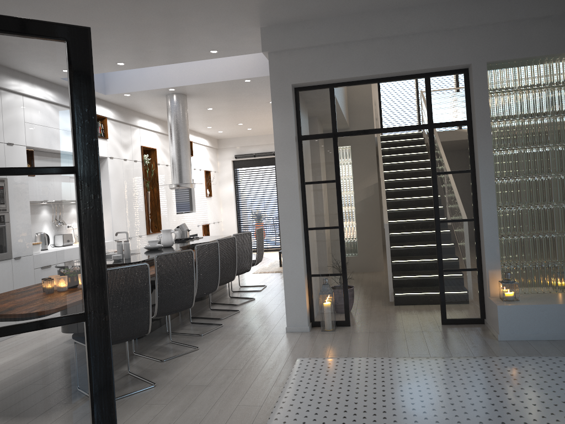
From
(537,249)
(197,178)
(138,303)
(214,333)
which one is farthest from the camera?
(197,178)

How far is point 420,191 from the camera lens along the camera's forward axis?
847cm

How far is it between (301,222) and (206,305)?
98.9 inches

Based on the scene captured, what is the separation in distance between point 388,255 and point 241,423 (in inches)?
142

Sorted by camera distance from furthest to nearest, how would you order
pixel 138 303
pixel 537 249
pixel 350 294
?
pixel 350 294, pixel 537 249, pixel 138 303

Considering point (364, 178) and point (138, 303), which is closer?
point (138, 303)

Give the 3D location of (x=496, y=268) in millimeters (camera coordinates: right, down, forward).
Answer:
(2165, 697, 4952)

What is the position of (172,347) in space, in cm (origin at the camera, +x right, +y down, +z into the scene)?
(-114, 154, 508)

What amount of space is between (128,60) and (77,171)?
5.00 metres

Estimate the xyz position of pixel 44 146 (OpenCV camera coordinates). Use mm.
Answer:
(-784, -175, 1614)

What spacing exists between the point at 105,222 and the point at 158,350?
4027 mm

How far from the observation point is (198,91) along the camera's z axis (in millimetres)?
8119

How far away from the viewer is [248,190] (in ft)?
47.5

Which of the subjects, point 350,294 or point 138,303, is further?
point 350,294

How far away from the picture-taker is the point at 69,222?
5.41 ft

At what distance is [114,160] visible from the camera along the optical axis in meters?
8.62

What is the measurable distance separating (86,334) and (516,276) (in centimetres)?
456

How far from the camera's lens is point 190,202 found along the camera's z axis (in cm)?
1215

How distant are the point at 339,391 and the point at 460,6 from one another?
387cm

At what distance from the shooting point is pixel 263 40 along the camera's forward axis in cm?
534

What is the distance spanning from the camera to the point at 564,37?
481 centimetres

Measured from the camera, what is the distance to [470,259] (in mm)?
5184

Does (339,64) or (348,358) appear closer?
(348,358)
